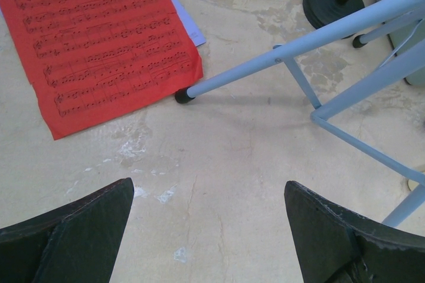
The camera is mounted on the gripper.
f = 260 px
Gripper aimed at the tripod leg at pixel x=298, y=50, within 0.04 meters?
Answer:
No
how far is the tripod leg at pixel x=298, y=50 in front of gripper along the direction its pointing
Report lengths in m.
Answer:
About 0.113 meters, forward only.
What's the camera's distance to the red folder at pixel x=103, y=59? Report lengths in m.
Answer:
0.332 meters, roughly.
